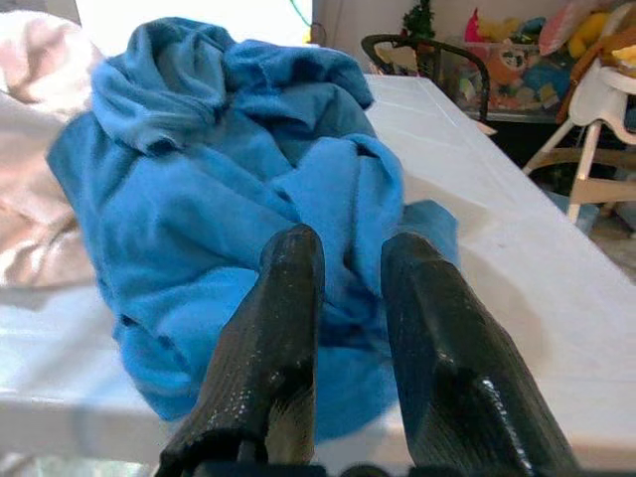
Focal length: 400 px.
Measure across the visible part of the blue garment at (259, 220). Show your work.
Actual span: about 13.7 cm
Endpoints: (114, 311), (381, 144)
Span in the image = sqrt((381 - 114)^2 + (311 - 144)^2) = 315 px
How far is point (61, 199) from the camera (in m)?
0.220
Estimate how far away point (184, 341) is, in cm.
14.0
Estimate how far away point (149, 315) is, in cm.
15.1
